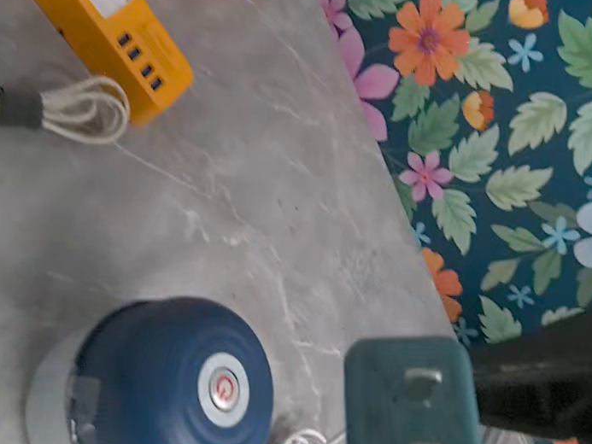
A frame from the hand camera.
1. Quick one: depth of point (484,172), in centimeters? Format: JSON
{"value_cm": 67}
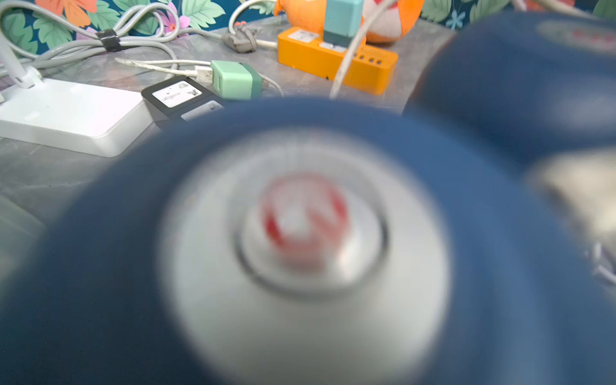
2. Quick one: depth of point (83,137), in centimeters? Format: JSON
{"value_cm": 19}
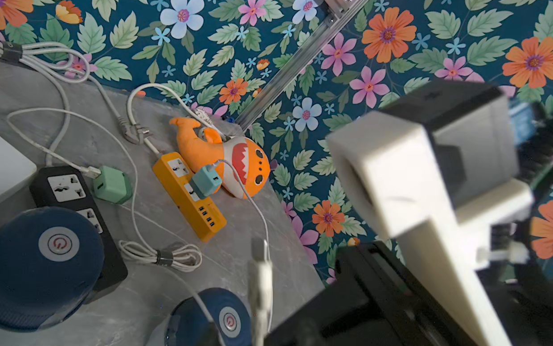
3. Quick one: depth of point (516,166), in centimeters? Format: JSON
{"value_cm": 10}
